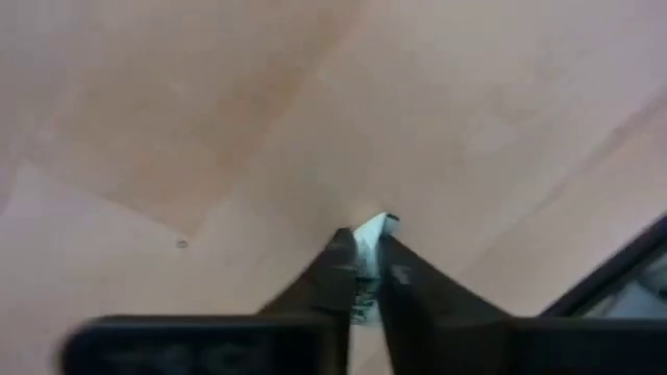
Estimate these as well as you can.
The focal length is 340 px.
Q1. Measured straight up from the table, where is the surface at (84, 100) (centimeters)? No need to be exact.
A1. 0

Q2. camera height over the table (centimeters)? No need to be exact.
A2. 9

